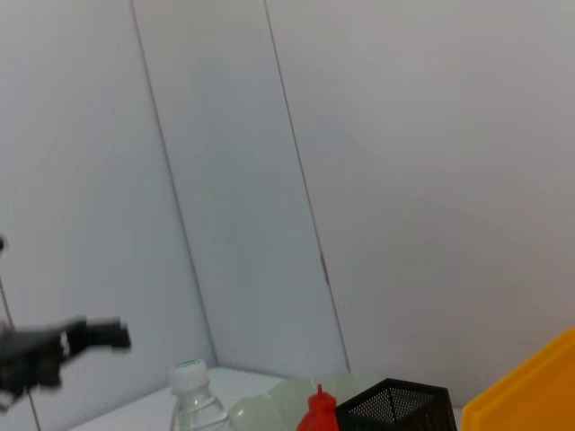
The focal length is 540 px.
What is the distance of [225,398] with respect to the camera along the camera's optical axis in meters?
0.907

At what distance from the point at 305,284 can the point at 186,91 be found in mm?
422

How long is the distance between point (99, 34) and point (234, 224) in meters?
0.452

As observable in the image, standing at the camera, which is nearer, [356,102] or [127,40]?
[356,102]

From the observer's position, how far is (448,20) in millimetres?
581

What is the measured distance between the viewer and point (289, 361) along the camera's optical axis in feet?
3.011

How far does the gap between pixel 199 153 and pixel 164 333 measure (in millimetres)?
358

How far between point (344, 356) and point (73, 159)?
0.593m

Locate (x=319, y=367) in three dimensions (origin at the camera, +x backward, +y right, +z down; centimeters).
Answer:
(-86.0, 4.1, 23.9)

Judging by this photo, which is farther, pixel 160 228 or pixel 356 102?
pixel 160 228

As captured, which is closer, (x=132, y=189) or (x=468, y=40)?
(x=468, y=40)

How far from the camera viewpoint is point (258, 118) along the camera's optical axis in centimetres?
84.9

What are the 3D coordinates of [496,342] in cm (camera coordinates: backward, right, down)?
(-61.1, 22.6, 14.1)

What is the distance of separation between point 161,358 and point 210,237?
0.255m

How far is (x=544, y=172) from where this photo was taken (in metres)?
0.535

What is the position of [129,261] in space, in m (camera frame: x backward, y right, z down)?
(-1.032, -0.309, 0.086)

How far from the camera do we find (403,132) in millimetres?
648

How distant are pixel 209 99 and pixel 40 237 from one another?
0.375 m

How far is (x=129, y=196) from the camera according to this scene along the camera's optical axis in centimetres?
104.4

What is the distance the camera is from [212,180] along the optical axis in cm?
98.4

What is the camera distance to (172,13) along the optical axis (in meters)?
0.978

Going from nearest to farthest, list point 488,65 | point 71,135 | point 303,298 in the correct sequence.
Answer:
point 488,65
point 303,298
point 71,135

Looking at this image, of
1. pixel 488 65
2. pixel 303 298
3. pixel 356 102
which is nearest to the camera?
pixel 488 65
